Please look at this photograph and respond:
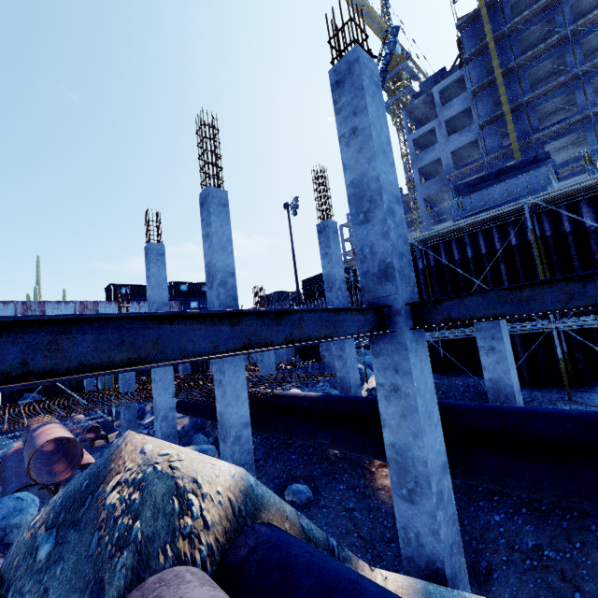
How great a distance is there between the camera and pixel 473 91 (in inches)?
1275

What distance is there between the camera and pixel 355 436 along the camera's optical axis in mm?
7219

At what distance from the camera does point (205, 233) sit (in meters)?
8.38

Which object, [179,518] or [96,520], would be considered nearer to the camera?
[179,518]

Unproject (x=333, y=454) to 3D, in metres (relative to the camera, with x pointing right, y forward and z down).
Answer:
(1.07, 9.38, 4.88)

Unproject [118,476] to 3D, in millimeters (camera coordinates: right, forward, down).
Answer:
(-2074, 3430, 2042)

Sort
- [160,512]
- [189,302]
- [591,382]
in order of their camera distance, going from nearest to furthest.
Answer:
[160,512], [591,382], [189,302]

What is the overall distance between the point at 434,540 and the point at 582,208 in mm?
11245

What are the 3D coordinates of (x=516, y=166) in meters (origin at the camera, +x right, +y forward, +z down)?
(10.48, 14.43, -6.38)

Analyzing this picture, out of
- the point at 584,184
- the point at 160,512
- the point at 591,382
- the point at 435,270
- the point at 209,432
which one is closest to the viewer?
the point at 160,512

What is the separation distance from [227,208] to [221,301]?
107 inches

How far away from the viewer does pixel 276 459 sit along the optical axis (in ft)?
32.9

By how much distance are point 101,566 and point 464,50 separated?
159ft

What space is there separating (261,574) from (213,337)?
6.79ft

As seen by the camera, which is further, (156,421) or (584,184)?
(156,421)

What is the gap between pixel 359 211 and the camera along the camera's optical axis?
15.3 ft

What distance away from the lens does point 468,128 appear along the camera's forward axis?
33.8 m

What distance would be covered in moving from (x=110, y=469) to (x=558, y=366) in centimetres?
1284

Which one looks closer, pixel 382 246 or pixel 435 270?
pixel 382 246

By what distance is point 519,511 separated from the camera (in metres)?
5.52

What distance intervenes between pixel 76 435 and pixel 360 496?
53.4 ft

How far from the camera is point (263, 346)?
9.15 feet

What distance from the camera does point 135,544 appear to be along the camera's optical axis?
2.83 m
